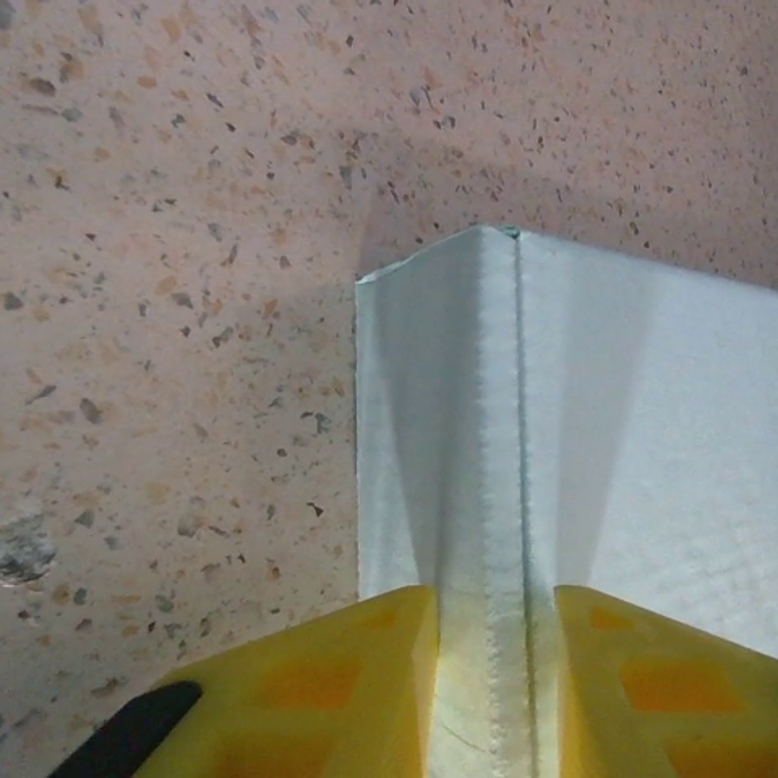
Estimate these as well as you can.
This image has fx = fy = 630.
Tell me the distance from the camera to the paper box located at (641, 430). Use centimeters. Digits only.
11.0
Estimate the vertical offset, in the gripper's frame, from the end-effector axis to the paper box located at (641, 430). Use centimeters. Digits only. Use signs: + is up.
1.6
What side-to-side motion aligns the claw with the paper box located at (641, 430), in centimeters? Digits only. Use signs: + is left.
-2.6
